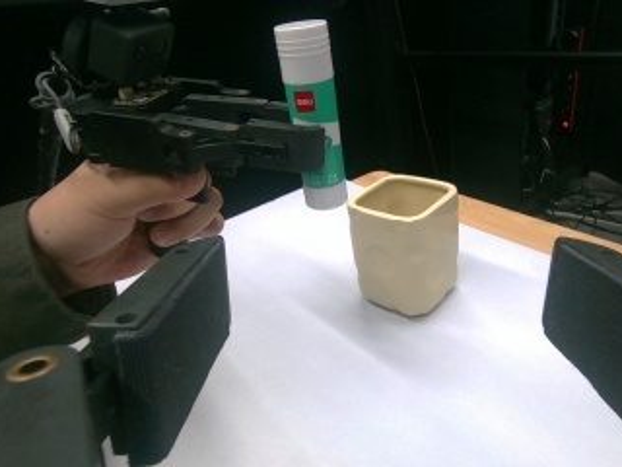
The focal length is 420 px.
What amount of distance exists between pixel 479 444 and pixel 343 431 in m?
0.093

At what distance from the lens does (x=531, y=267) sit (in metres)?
0.426

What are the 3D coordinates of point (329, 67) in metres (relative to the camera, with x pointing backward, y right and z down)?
(-0.207, 0.009, -0.082)

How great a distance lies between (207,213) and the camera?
0.285 metres

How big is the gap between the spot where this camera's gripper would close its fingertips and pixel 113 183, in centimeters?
17.9

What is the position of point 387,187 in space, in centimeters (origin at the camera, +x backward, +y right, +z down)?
(-41.2, 7.6, -4.5)

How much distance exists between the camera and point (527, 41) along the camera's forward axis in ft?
4.468

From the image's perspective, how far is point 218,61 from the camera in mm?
1099

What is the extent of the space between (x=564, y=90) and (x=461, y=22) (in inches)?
26.60

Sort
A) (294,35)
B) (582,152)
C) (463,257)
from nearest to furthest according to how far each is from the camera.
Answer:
1. (294,35)
2. (463,257)
3. (582,152)

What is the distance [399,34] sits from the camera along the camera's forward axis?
1.360 metres

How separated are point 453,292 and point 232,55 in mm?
942

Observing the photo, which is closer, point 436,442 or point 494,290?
point 436,442

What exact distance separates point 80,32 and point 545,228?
1.707ft

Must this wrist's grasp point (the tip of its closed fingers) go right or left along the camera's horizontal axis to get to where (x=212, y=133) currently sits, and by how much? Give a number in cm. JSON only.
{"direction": "left", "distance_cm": 6.5}

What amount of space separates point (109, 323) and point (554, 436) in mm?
303

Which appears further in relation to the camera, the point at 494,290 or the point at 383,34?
the point at 383,34

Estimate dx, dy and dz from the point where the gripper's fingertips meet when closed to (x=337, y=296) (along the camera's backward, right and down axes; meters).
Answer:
(-0.330, 0.011, 0.060)

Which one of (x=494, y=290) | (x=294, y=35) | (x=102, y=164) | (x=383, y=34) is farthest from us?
(x=383, y=34)

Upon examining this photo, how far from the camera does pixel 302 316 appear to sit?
42.3 cm

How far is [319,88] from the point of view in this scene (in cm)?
20.8

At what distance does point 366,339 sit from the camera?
1.243ft

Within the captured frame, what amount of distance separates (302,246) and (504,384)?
0.300 meters

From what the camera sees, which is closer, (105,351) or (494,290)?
(105,351)

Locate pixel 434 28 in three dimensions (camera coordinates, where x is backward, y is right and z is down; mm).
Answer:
(-1487, 445, -739)

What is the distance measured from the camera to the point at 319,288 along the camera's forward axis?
1.502 ft

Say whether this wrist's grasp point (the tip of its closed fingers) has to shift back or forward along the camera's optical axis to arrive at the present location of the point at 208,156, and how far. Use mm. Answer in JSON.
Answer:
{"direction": "forward", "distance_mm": 104}
